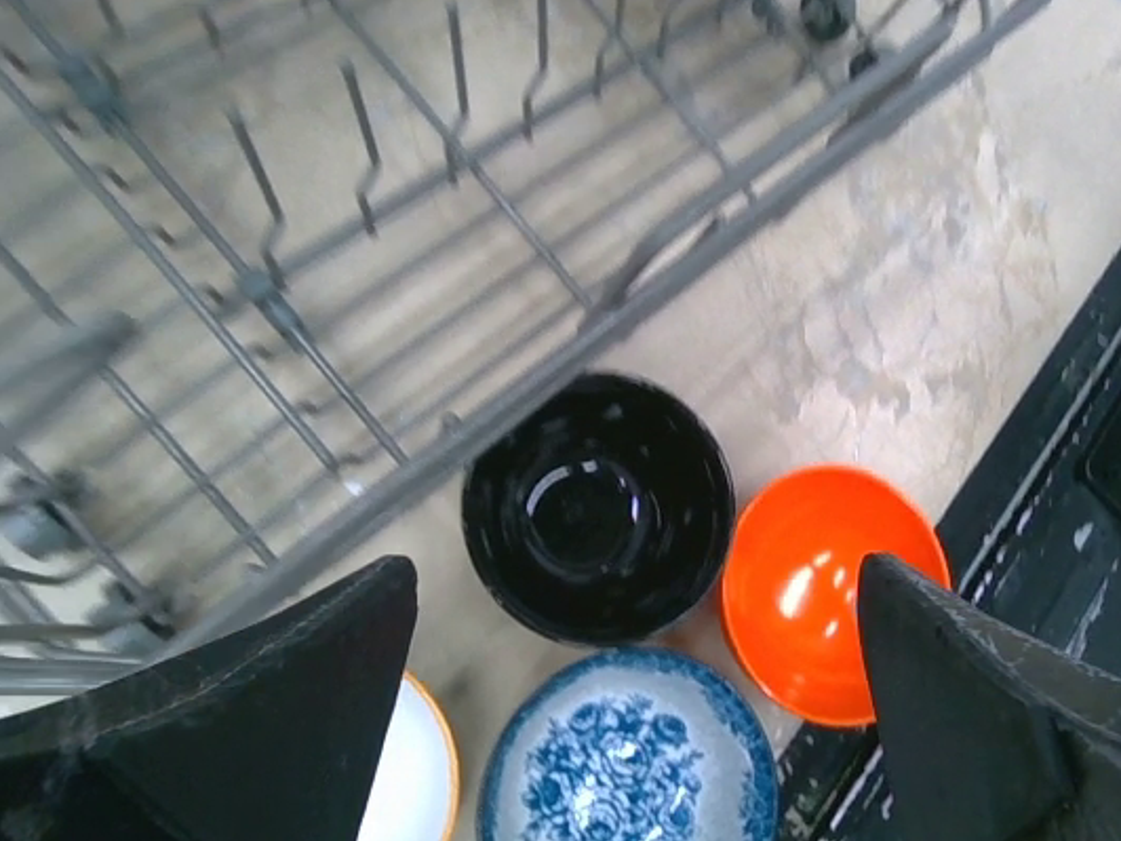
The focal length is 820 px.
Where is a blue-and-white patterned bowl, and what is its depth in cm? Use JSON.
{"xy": [631, 785], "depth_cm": 35.5}
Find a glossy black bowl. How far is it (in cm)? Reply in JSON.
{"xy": [601, 506], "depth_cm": 37.3}
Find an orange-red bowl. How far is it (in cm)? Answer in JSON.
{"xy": [808, 532], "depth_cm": 38.4}
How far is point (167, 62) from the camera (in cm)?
37.0
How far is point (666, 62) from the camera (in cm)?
45.8
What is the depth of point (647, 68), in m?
0.45
